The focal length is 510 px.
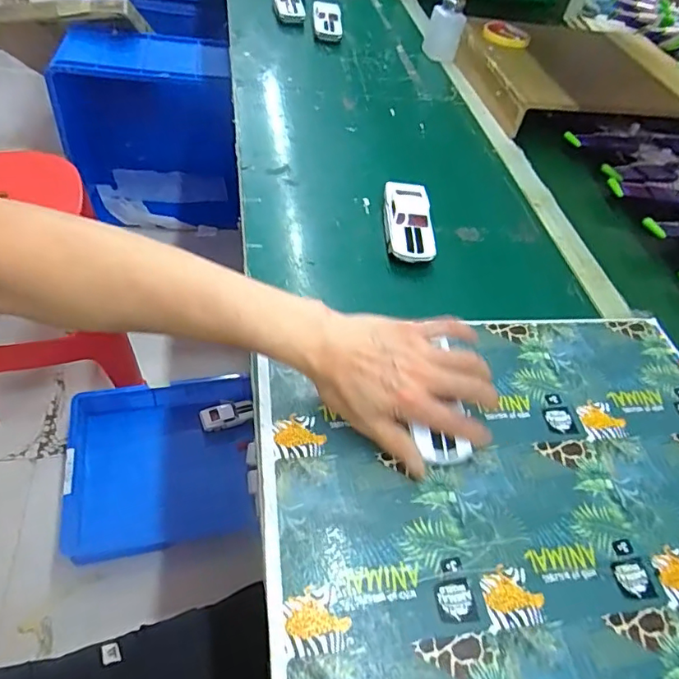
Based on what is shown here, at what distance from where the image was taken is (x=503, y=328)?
1.810ft

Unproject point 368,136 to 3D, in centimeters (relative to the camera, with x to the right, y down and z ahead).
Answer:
(4.4, -30.9, 77.9)

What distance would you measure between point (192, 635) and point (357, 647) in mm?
262

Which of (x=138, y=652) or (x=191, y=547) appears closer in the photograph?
(x=138, y=652)

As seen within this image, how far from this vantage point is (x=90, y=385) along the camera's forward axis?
4.224 ft

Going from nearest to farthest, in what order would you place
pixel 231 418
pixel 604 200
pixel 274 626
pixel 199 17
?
pixel 274 626
pixel 604 200
pixel 231 418
pixel 199 17

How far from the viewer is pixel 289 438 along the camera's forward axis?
0.435m

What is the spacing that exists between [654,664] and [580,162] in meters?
0.678

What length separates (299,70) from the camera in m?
0.893

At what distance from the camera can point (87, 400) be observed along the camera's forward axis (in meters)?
1.181

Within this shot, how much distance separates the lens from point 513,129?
81.2 cm

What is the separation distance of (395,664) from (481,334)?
320mm

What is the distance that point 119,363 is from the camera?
1163 mm

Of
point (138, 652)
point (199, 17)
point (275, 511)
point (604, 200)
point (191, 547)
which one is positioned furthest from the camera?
point (199, 17)

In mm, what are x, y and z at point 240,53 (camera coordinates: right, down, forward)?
(-173, -499, 896)

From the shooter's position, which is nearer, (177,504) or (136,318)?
(136,318)

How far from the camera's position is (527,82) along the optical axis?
33.15 inches

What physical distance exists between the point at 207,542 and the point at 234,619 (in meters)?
0.574

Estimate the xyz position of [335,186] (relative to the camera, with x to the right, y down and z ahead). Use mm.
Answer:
(-5, -206, 689)

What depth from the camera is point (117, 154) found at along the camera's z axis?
1709 mm

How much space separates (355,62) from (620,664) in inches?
36.71

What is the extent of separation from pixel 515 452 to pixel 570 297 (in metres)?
0.242

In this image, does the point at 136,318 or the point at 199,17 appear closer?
the point at 136,318
